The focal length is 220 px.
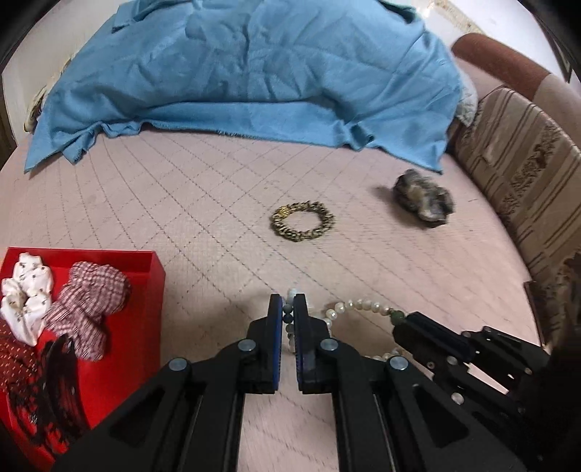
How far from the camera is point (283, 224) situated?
224 millimetres

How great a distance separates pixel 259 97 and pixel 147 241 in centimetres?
30.1

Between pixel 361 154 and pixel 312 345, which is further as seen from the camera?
pixel 361 154

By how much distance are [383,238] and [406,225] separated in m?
0.06

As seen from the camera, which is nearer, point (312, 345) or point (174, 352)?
point (312, 345)

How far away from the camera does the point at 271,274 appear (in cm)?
19.9

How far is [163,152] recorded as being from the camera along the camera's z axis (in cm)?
27.2

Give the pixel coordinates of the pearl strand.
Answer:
(359, 304)

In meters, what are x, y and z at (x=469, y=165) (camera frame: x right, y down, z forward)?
(0.528, -0.228, 0.463)

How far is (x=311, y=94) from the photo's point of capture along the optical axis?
336 mm

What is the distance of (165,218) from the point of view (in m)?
0.21

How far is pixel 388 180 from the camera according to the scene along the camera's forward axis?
1.087 ft

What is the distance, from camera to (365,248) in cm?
23.9

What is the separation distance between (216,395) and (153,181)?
0.27 m

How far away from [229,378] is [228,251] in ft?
0.50

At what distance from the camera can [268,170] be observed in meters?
0.28

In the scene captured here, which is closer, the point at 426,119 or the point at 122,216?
the point at 122,216

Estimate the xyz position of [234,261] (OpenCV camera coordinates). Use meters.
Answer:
(-0.050, 0.017, 0.199)
